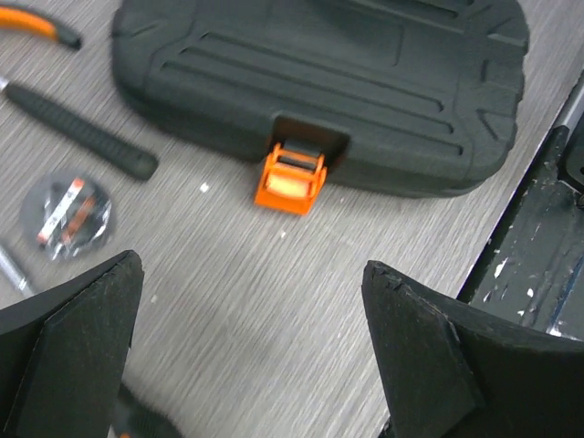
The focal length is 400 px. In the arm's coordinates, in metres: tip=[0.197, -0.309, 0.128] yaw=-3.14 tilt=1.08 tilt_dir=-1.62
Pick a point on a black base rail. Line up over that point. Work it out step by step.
Black base rail: at (567, 236)
Where the gripper would land: (236, 283)
Offset right in the picture ~ 0.250 m
Offset up in the picture ~ 0.036 m
Picture right, in the arm's axes = (cos(yaw), sin(yaw)) = (cos(-3.14), sin(-3.14)) = (-1.000, -0.002)
Picture up, in the arm's axes = (-sin(yaw), cos(yaw)) = (0.002, -1.000)
Move = offset right * picture right + offset up * picture up = 0.250 * (-1.000, -0.002) + 0.036 * (0.002, -1.000) = (-0.250, -0.036) m
Target = tip + move = (0.197, -0.309) + (-0.250, -0.036) = (-0.053, -0.345) m
Length of the move = sqrt((-0.250)**2 + (-0.036)**2) = 0.253 m
Lined up before the move (within 0.02 m)? 0.253 >= 0.02, so no
